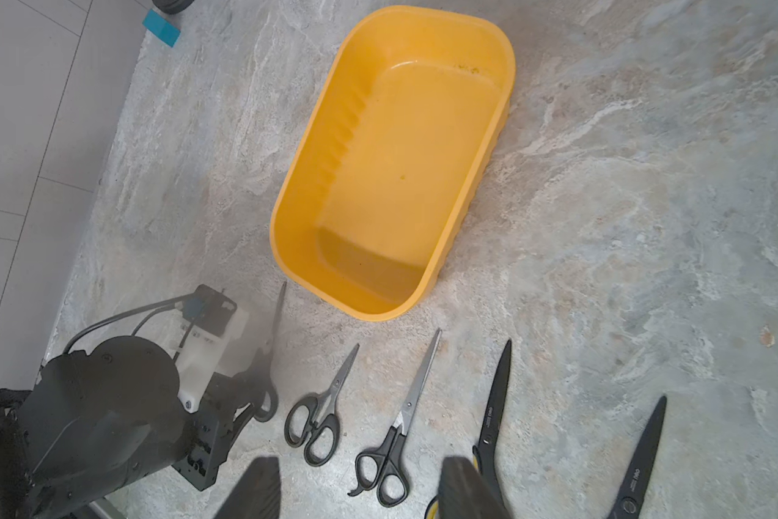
The slim black-handled steel scissors at (321, 423): how far in front of the fingers, along the direction the hand points?

About 23.3 centimetres

what sideways move puts the gripper in line with the slim black-handled steel scissors at (321, 423)?

Left: 3.9 centimetres

